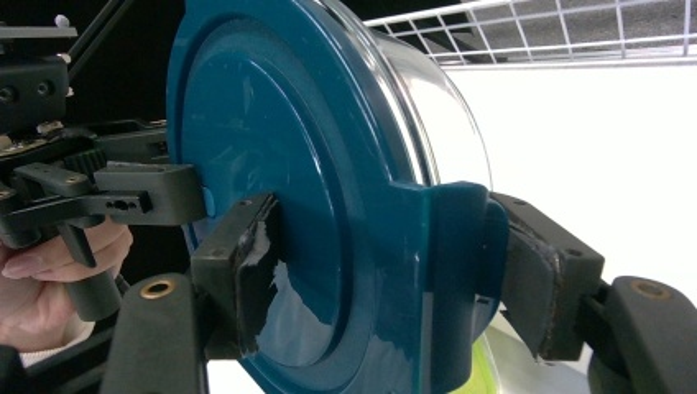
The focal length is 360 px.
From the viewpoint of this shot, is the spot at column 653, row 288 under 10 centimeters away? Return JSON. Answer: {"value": true}
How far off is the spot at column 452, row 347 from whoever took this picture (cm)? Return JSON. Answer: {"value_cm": 7.2}
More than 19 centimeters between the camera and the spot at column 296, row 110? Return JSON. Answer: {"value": false}
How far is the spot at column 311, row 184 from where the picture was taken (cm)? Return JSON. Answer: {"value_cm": 8.5}
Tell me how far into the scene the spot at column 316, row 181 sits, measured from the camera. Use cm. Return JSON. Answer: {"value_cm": 8.3}
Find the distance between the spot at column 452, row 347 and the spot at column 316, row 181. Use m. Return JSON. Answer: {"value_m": 0.046}
